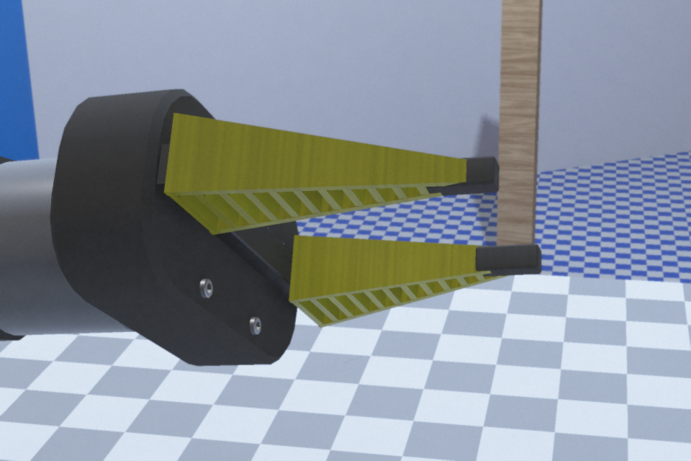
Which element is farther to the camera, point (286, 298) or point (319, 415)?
point (319, 415)

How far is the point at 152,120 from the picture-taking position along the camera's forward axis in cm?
29.9

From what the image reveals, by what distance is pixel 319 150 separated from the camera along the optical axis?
29.0 centimetres

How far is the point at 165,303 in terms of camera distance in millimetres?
309

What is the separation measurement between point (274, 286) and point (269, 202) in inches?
2.73

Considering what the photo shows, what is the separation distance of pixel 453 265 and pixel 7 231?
123mm

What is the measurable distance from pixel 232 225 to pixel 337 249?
60 millimetres

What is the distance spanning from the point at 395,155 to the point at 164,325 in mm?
83

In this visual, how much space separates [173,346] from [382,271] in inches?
2.49

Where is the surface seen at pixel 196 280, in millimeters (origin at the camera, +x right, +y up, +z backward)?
(-38, -13, -314)

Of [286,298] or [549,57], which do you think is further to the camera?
[549,57]

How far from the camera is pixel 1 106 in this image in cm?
196.9

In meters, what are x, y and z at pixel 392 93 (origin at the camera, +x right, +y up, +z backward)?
(0.126, 0.367, -3.295)

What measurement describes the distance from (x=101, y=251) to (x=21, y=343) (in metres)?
0.359

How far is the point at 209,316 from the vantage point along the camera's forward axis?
322 mm

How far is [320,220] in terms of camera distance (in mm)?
3187

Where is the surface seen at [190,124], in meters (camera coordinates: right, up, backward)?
(-0.037, 0.025, -0.292)

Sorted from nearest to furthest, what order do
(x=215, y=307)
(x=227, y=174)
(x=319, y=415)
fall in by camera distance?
1. (x=227, y=174)
2. (x=215, y=307)
3. (x=319, y=415)

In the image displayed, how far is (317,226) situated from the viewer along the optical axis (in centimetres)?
314.6

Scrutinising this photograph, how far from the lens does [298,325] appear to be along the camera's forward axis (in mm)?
648

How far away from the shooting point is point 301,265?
36.2 cm

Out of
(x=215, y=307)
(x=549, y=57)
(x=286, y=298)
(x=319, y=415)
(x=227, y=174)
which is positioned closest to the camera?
(x=227, y=174)
